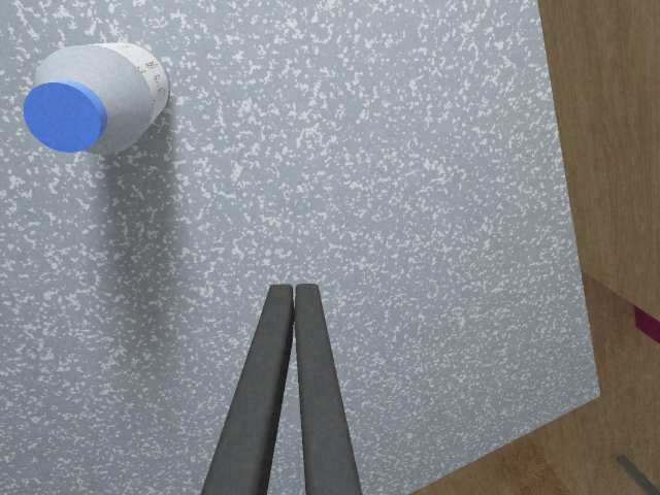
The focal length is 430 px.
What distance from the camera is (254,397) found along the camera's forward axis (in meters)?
0.115

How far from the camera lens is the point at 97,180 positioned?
35.7 centimetres

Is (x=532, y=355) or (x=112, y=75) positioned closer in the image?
(x=112, y=75)

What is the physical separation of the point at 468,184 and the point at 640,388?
2.138 meters

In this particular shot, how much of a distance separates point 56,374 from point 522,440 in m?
2.056

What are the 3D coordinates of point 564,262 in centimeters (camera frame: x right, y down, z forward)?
(28.3, 1.8, 51.4)

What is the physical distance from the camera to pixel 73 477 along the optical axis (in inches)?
19.39

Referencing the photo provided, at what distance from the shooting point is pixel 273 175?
0.388m

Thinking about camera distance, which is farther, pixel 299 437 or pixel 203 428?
pixel 299 437

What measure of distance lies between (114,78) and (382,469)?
1.956ft

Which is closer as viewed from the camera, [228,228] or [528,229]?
[228,228]

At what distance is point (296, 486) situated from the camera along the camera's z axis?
0.587 meters

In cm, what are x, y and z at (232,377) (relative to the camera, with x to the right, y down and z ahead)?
(-11.0, 14.7, 48.0)

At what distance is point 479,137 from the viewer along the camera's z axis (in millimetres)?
417

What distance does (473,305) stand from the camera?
1.681 ft

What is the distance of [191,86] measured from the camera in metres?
0.341

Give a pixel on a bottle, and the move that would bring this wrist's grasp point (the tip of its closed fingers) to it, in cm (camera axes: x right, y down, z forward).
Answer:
(98, 97), offset (-9.5, -8.9, 4.1)

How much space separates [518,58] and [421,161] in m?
0.125
